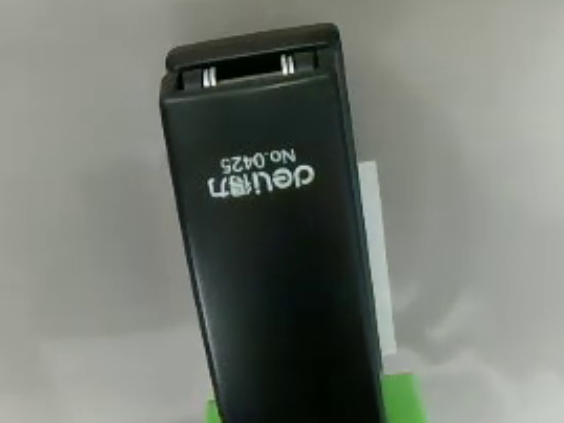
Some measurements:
Which is the far one, the spot at pixel x=535, y=114 or the stapler located at x=269, y=331?
The spot at pixel x=535, y=114.
What's the camera-distance offset of the spot at pixel x=68, y=407 beyond the spot at pixel x=227, y=70 in inches? Roughly is fine.
2 in.
What depth would a depth sensor at the camera report for the spot at pixel x=472, y=336 in inches? Roughly is fine.
8 in.
Less than 20 in between the lens and the spot at pixel x=120, y=409? Return a boolean.
True
I'd like the distance from the camera to the spot at pixel x=112, y=405. In inches, please. Roughly is fine.
7 in.
